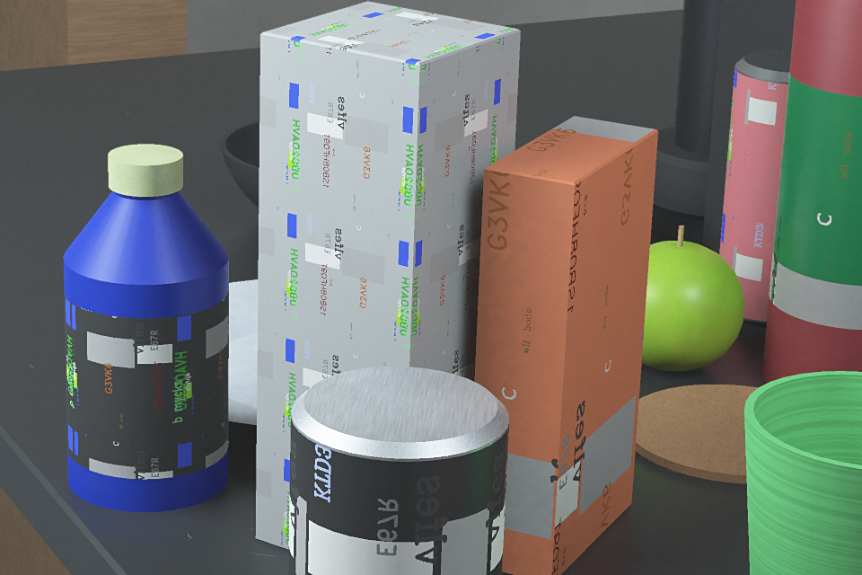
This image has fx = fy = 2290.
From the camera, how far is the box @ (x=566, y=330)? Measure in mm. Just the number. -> 853
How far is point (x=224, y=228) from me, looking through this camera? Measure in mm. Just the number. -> 1284
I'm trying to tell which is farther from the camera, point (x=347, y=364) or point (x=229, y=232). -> point (x=229, y=232)
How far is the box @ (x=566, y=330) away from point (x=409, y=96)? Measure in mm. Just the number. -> 108
